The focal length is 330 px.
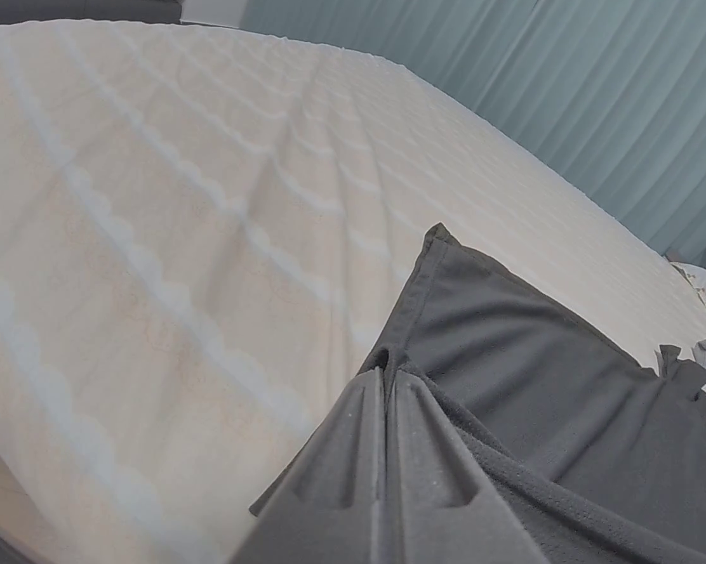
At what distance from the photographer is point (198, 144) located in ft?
0.85

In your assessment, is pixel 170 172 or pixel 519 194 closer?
pixel 170 172

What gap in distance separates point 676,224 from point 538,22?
1252mm

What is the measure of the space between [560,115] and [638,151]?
0.43 meters

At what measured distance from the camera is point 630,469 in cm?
21.0

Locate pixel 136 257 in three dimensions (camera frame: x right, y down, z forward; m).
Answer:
(-0.125, -0.009, 0.174)

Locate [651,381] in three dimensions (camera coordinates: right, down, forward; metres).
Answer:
(0.366, 0.147, 0.320)

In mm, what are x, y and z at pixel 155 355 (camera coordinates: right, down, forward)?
(-95, 38, 150)

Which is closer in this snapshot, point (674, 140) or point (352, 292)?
point (352, 292)

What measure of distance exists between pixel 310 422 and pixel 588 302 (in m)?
0.42

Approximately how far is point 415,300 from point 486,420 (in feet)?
0.32

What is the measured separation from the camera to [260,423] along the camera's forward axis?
156mm

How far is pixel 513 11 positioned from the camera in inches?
41.53

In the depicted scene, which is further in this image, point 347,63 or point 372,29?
point 372,29

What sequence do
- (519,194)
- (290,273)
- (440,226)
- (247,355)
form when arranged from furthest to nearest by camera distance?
(519,194) → (440,226) → (290,273) → (247,355)

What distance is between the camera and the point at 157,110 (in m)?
0.26

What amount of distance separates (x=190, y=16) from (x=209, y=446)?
2328 millimetres

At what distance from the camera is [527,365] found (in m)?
0.25

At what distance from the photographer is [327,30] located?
153.1 centimetres

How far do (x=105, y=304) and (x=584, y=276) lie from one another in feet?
1.90

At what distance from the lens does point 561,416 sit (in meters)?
0.22

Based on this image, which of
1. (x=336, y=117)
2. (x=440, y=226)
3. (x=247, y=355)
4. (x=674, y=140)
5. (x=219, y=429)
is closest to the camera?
(x=219, y=429)

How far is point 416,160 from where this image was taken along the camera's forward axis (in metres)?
0.46
